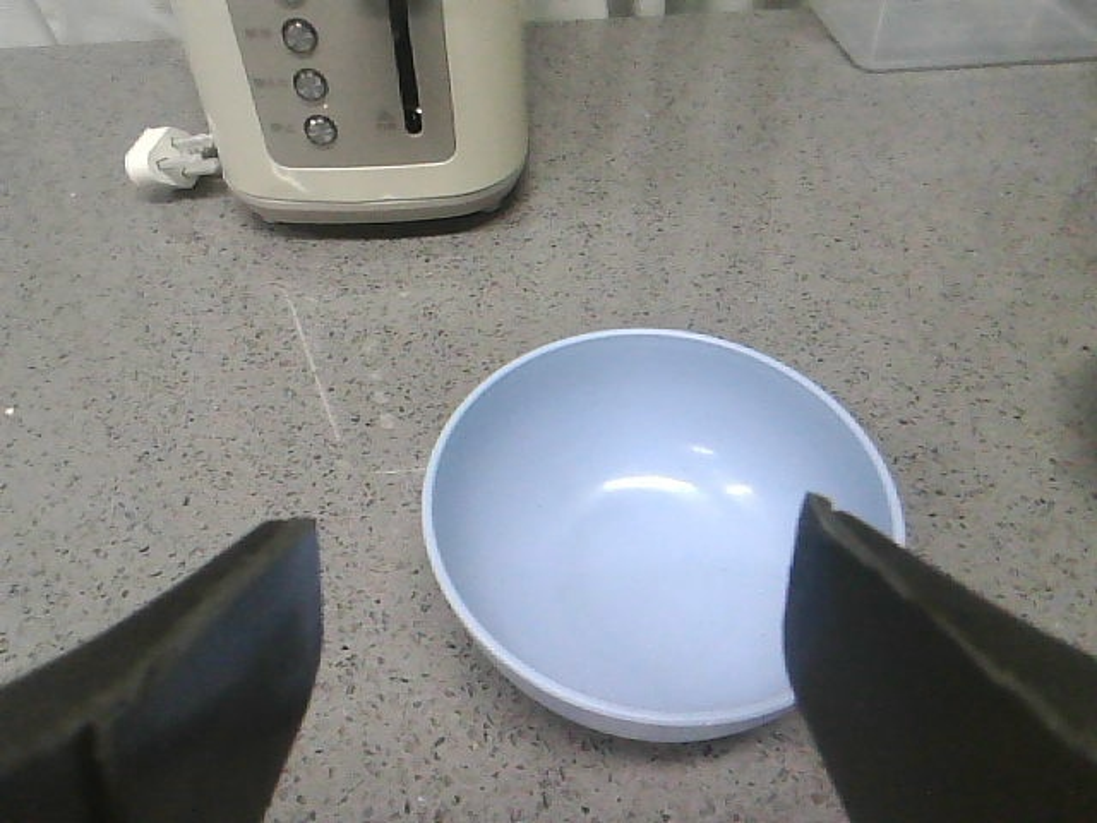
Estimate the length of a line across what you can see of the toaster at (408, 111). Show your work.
True size ≈ 14.3 cm
Edge pixels: (204, 111), (525, 111)
Size in pixels = 525 - 204 = 321 px
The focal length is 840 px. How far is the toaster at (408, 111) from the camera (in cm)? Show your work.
Distance from the camera = focal length · true size / size in pixels = 840 · 14.3 / 321 = 37.4 cm
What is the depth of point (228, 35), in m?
0.342
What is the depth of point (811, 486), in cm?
27.2
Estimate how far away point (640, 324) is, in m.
0.373
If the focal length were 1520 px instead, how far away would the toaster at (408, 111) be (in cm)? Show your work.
Distance from the camera = focal length · true size / size in pixels = 1520 · 14.3 / 321 = 67.7 cm
